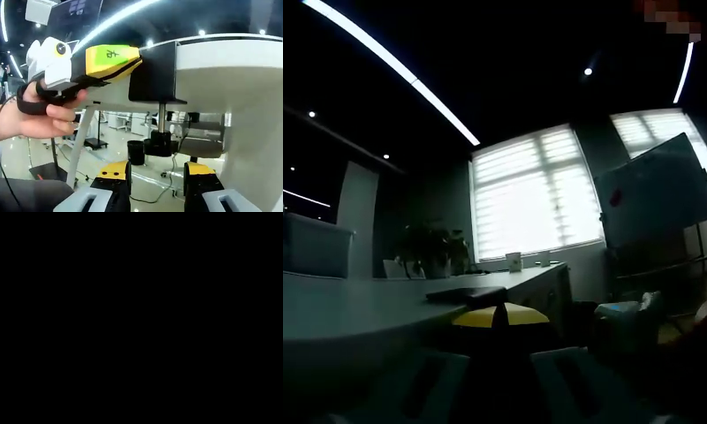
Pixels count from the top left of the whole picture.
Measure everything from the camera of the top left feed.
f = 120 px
Q1. In this image, which is closer: pixel (139, 146) or the black round knob located at (159, 143)?
A1. It's the black round knob located at (159, 143).

Q2. Quick one: the black metal clamp bracket located at (156, 72) or pixel (92, 88), which is farther out from the camera?
A2. That's pixel (92, 88).

Q3. Does pixel (92, 53) or the thick white desk located at (244, 58) sit farther from the camera?
A3. That's pixel (92, 53).

